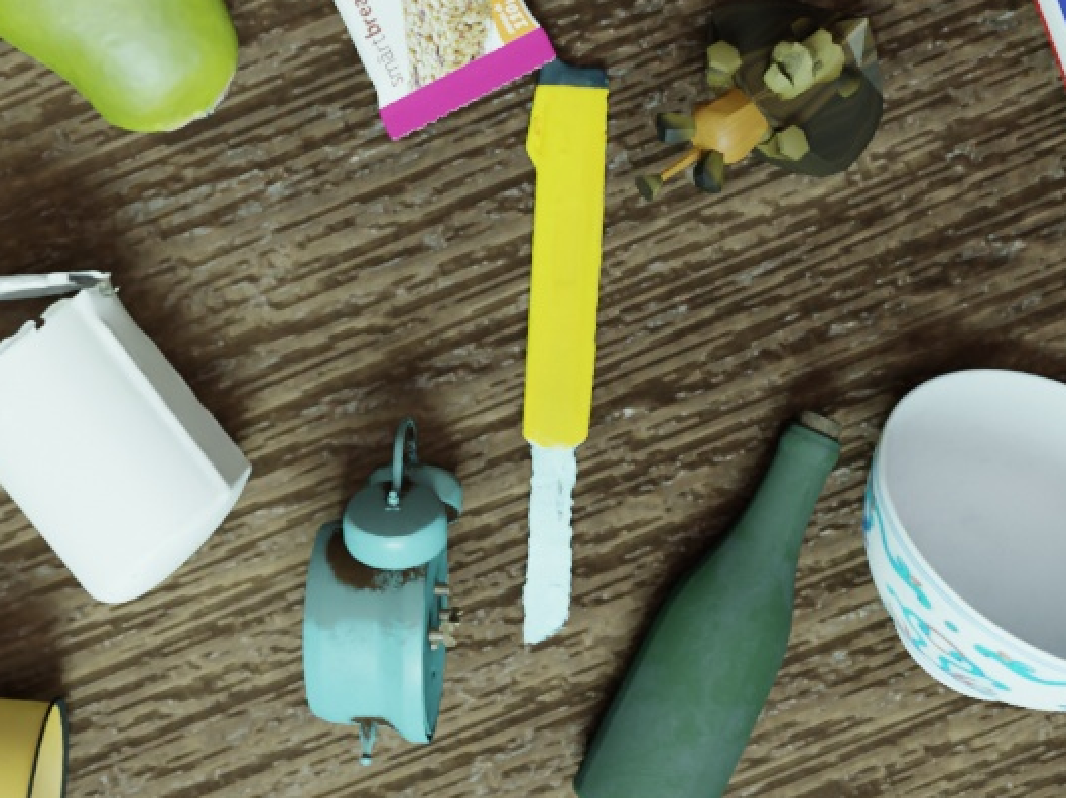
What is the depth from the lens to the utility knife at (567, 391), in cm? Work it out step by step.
Opposite edges: (570, 63), (548, 638)
Real size across the line of sight ≈ 22.1 cm
Size in the image = sqrt((570 - 548)^2 + (638 - 63)^2) = 575 px
Focal length ≈ 1850 px
Depth = focal length * real size / size in the image = 1850 * 22.1 / 575 = 71.1 cm
